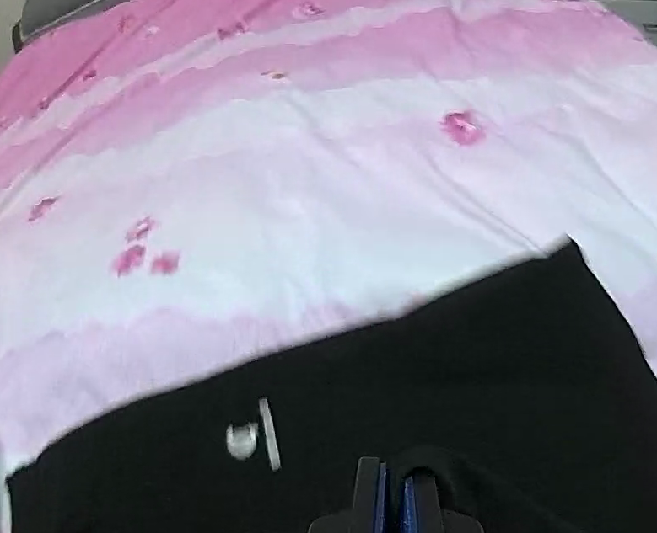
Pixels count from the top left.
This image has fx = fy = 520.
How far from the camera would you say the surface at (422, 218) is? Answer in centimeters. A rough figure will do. 47
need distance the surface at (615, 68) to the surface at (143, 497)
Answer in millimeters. 717
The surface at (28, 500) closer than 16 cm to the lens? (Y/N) N
